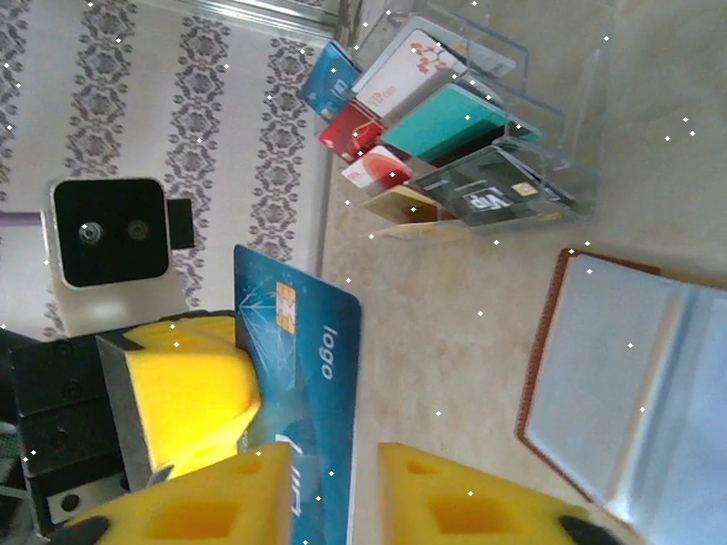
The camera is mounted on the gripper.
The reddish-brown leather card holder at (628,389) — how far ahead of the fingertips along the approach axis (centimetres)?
8.2 centimetres.

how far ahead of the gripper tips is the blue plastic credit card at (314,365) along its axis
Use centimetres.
2.0 centimetres.

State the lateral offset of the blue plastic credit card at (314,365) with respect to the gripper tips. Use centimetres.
Left: 0.5 centimetres.

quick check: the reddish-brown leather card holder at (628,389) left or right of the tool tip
Right.

